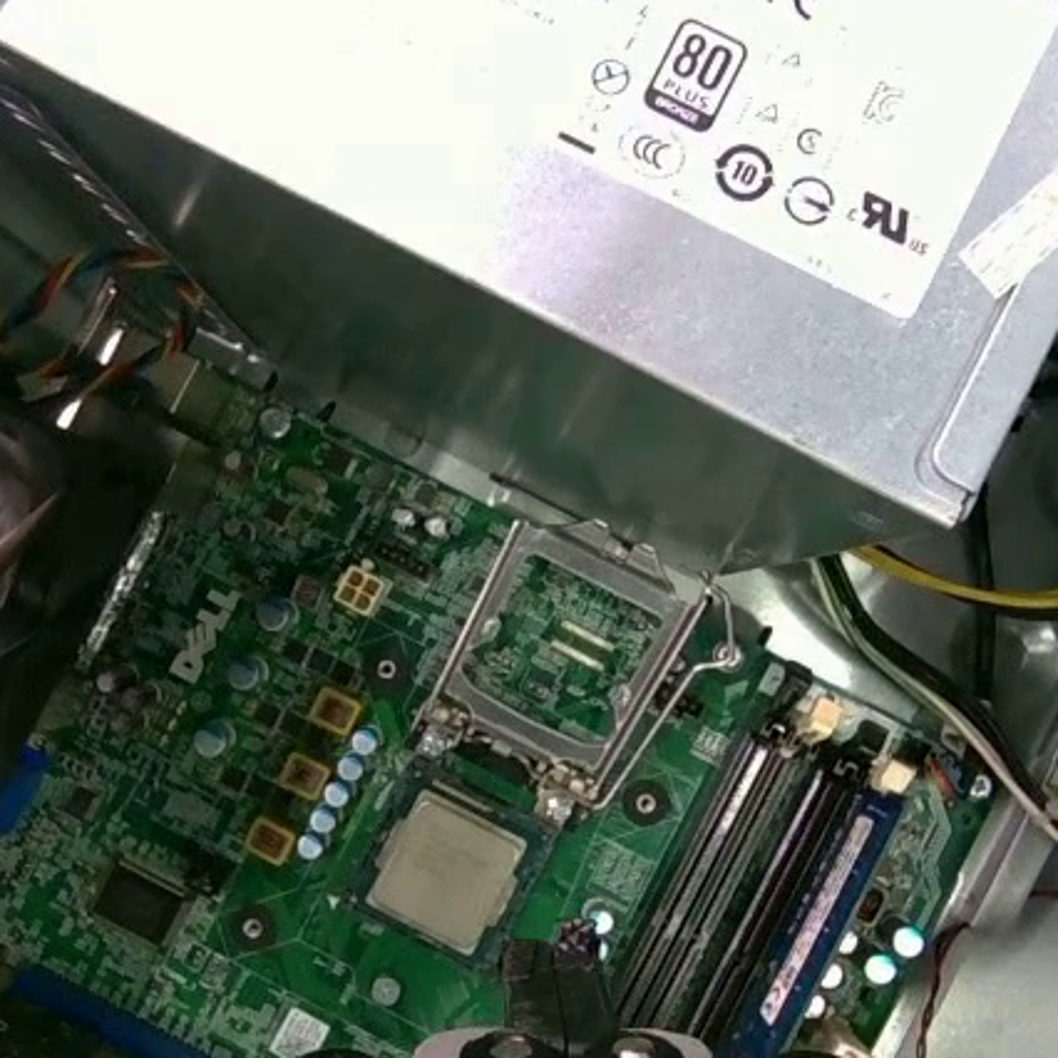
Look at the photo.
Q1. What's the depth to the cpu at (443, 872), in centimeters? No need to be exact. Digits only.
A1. 25

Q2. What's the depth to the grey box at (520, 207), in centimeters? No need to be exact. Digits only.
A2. 12

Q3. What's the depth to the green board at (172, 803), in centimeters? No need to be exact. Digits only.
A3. 25

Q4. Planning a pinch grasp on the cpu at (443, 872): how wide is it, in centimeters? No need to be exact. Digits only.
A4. 3

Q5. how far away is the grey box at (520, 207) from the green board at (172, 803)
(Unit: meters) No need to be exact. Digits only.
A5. 0.19

